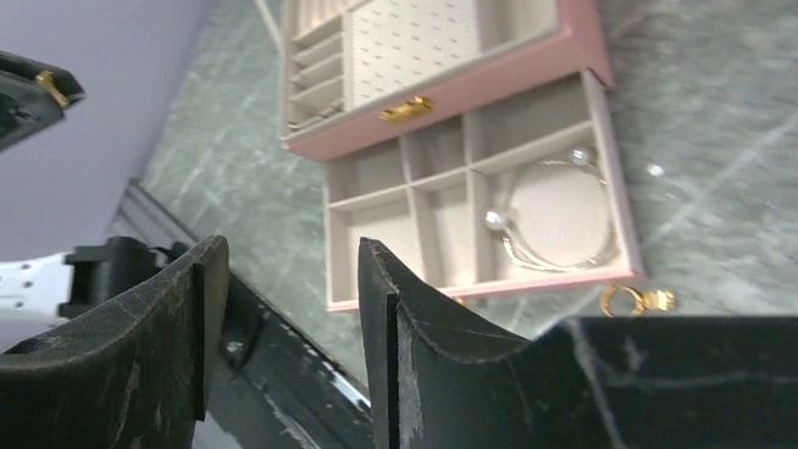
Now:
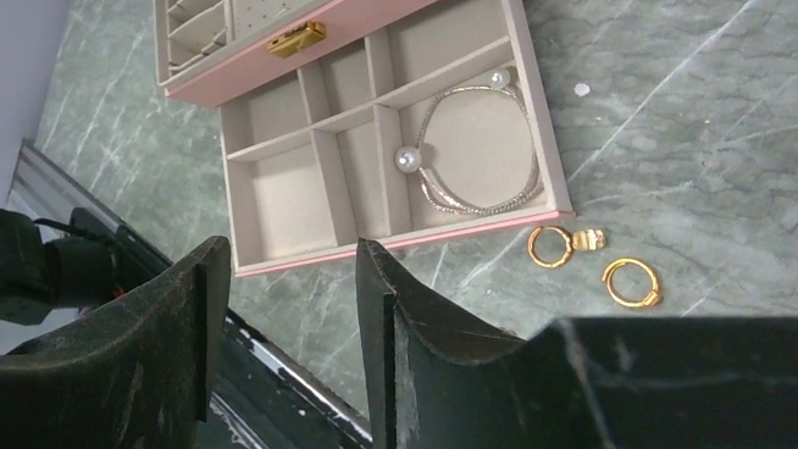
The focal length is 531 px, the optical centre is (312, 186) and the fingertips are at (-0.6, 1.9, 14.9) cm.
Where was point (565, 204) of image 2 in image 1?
[638, 267]
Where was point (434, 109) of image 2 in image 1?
[522, 177]
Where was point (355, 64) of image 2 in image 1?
[451, 135]
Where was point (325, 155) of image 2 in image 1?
[419, 210]
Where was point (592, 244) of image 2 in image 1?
[663, 304]
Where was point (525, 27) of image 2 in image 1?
[606, 114]
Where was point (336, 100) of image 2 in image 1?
[433, 165]
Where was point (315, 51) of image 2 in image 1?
[419, 122]
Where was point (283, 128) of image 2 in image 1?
[383, 185]
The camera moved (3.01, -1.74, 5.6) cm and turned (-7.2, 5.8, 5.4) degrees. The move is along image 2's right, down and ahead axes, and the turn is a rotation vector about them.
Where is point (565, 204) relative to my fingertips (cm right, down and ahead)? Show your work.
Same point in image 1: (638, 267)
Lens distortion: small
With the camera's turn undone = (638, 267) rotated by (7.2, -5.8, -5.4) degrees = (569, 171)
Parallax in y = 171 − 204 = -33 px
Pixels from centre = 171 − 186 = -15 px
Depth = (focal length × move down − pixels from centre × move ahead) ÷ parallax = (531 × (-1.74) − (-15) × 5.6) ÷ (-33) = (-923.94 − (-84)) ÷ (-33) = -839.94 ÷ (-33) = 25.5 cm
Right of the camera ≈ 12.3 cm
Down from the camera ≈ 0.9 cm
From the fingertips = (right, down, depth) − fingertips = (12.3, 0.9, 25.5) − (-0.6, 1.9, 14.9) = (12.9, -1.0, 10.6) cm
Between the fingers? no
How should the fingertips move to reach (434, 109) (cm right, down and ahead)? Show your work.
Same point in image 1: (522, 177)
Lens distortion: small
With the camera's turn undone = (522, 177) rotated by (7.2, -5.8, -5.4) degrees = (459, 94)
Parallax in x = 459 − 434 = 25 px
Pixels from centre = 459 − 312 = 147 px
Depth = (focal length × move right − pixels from centre × move ahead) ÷ parallax = (531 × 3.01 − 147 × 5.6) ÷ 25 = (1598.31 − 823.2) ÷ 25 = 775.11 ÷ 25 = 31.0 cm
Right of the camera = (x − centre x) × depth ÷ focal length = (434 − 312) × 31.0 ÷ 531 = 7.1 cm
Down from the camera = (y − centre y) × depth ÷ focal length = (109 − 186) × 31.0 ÷ 531 = -4.5 cm
From the fingertips = (right, down, depth) − fingertips = (7.1, -4.5, 31.0) − (-0.6, 1.9, 14.9) = (7.7, -6.4, 16.1) cm
Between the fingers? no
